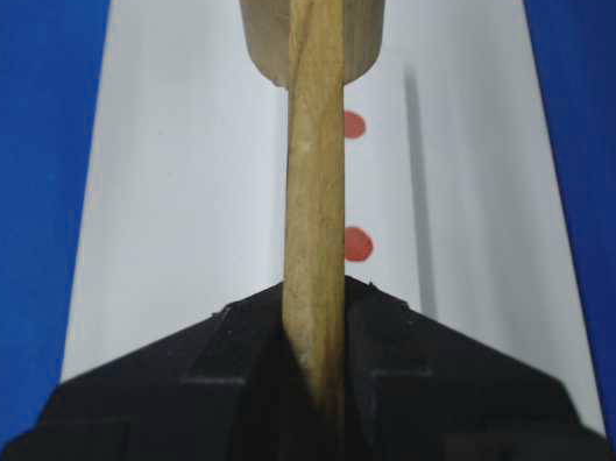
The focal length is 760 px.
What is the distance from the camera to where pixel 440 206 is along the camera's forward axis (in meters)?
0.355

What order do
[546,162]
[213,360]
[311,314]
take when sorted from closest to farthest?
[213,360]
[311,314]
[546,162]

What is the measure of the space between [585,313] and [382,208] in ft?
0.364

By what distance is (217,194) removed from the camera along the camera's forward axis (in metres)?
0.338

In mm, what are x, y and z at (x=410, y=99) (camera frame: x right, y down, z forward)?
(51, -66, 381)

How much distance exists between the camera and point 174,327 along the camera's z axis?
0.306m

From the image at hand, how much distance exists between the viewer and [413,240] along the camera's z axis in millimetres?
322

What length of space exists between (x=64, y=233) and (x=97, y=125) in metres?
0.055

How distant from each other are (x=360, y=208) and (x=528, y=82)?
13.9 cm

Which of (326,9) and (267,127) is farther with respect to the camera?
(267,127)

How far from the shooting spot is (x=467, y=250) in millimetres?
346

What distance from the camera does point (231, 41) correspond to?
37.8 centimetres

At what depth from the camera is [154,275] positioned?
31.6 cm

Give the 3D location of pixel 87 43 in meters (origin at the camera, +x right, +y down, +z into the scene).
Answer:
(-0.105, -0.090, 0.368)

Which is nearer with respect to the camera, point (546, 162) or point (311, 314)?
point (311, 314)

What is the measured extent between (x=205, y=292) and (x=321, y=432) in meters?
0.206

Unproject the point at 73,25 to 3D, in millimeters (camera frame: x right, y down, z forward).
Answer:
(-113, -99, 371)

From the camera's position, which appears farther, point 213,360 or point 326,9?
point 326,9

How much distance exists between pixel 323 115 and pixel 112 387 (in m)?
0.062

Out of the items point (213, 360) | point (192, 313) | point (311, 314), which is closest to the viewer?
point (213, 360)

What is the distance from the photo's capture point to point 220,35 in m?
0.378

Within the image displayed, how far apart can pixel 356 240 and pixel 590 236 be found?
5.11 inches

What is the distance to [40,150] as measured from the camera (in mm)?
337
